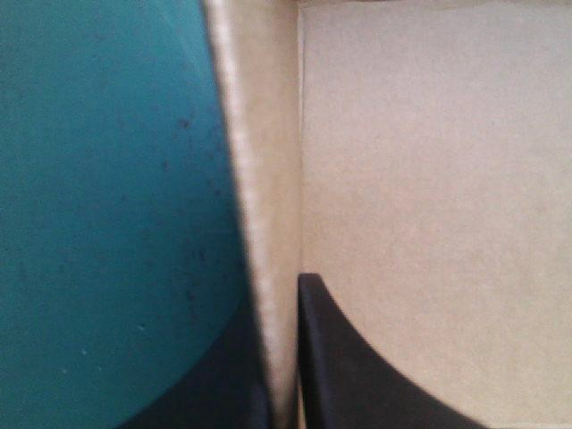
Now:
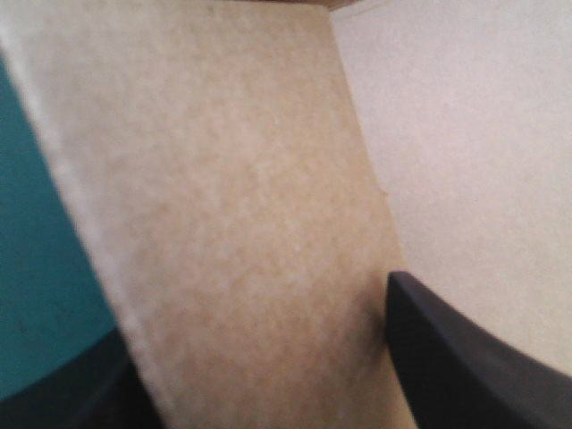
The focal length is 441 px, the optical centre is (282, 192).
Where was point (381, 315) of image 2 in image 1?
moved
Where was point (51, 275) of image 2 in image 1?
[66, 227]
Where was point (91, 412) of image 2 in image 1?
on the gripper
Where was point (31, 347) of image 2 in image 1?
[35, 292]
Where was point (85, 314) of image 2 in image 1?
[92, 266]
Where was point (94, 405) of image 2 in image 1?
on the gripper
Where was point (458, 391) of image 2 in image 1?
on the gripper
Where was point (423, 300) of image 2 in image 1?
on the gripper
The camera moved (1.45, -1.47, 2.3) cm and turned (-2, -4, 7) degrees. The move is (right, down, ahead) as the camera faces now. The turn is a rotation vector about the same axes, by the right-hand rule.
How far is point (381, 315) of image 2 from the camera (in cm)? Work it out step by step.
Same point in image 1: it moved, so can't triangulate
Depth ≈ 13.5 cm
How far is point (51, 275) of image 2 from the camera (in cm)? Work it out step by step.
Same point in image 1: (66, 227)
Lens distortion: small
Corrected for the turn = (66, 227) rotated by (2, 4, -7) degrees = (108, 234)
Disparity in x = 108 − 51 = 57 px
Pixels from centre = 108 − 282 = -174 px
Depth = (focal length × move right − pixels from centre × move ahead) / disparity = (441 × 1.45 − (-174) × 2.3) / 57 = (639.45 − (-400.2)) / 57 = 1039.65 / 57 = 18.2 cm
